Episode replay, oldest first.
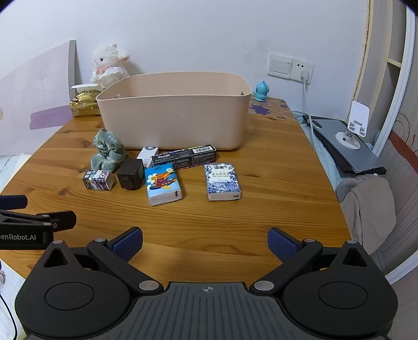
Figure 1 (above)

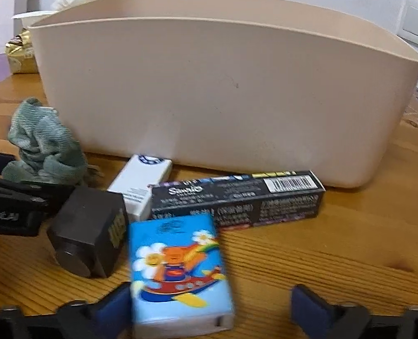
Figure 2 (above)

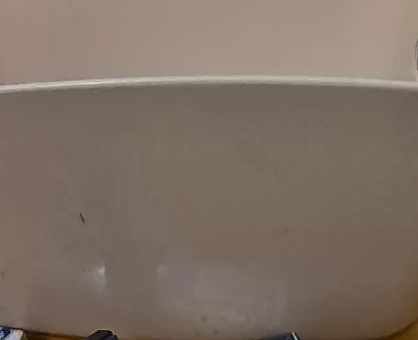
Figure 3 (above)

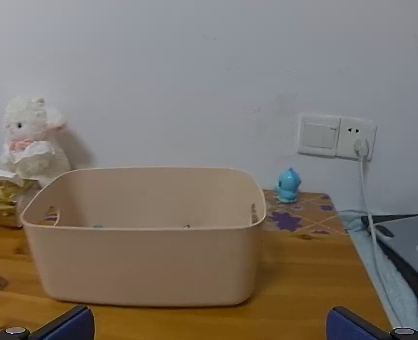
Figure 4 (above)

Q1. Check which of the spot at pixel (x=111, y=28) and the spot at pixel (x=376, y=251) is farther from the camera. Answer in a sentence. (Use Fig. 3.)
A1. Of the spot at pixel (x=111, y=28) and the spot at pixel (x=376, y=251), the one sitting further away is the spot at pixel (x=111, y=28).

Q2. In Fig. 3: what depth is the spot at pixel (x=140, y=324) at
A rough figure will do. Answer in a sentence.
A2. The z-distance from the camera to the spot at pixel (x=140, y=324) is 165 millimetres.

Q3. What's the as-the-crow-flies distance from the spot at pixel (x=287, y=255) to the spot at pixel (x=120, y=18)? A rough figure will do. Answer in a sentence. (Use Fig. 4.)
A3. Going straight from the spot at pixel (x=287, y=255) to the spot at pixel (x=120, y=18) covers 584 millimetres.

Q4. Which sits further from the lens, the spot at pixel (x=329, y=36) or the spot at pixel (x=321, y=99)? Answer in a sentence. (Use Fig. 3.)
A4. Looking at the spot at pixel (x=321, y=99) and the spot at pixel (x=329, y=36), the one further back is the spot at pixel (x=329, y=36).

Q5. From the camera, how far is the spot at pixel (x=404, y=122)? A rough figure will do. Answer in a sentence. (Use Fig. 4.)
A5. The z-distance from the camera to the spot at pixel (x=404, y=122) is 747 millimetres.

